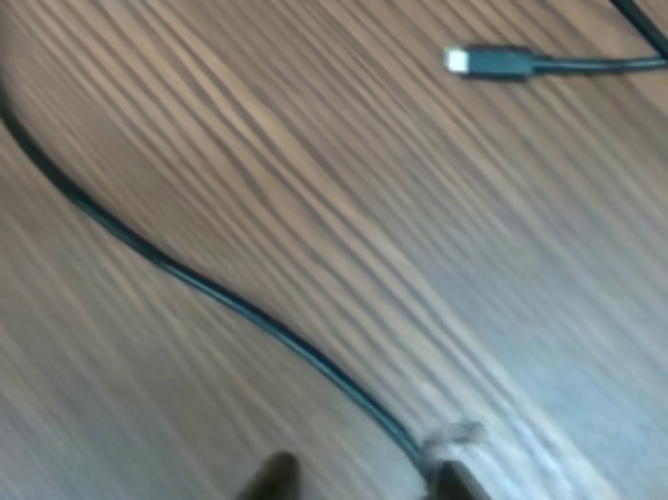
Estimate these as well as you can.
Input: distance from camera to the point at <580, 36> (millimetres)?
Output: 256 mm, roughly.
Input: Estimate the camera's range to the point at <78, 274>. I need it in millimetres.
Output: Looks like 241 mm.
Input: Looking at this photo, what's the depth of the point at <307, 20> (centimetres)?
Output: Estimated at 25.5 cm.
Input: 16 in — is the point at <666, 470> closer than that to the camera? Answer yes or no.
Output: Yes.
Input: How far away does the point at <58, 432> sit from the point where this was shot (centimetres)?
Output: Somewhere near 23.4 cm.
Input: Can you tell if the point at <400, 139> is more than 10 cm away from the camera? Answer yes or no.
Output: Yes.
